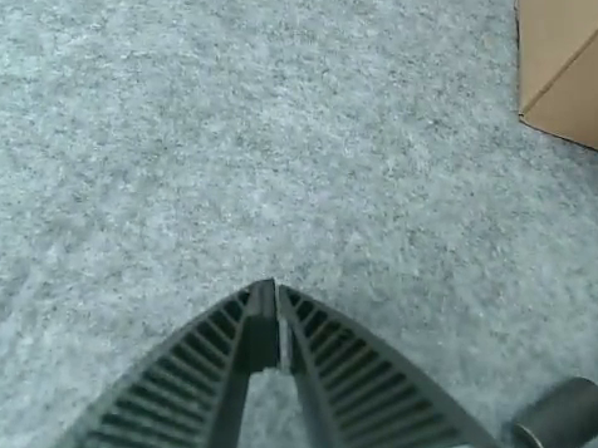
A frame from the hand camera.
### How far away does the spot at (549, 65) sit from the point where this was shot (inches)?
9.5

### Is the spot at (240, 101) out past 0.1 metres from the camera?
Yep.

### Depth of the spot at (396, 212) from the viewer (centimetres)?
21.8

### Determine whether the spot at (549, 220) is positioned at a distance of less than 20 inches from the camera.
Yep.

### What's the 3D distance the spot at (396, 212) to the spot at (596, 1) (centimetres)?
11.4

